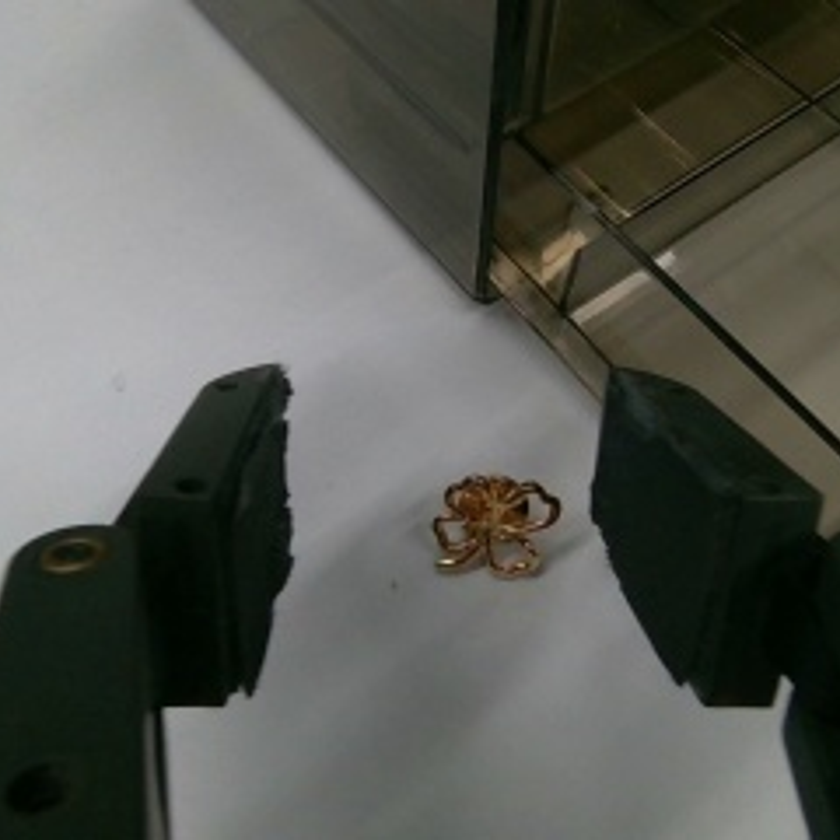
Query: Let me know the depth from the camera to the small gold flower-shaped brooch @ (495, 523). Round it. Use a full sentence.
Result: The camera is separated from the small gold flower-shaped brooch @ (495, 523) by 0.11 m.
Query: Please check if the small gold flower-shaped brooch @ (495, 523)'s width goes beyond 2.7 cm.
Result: No.
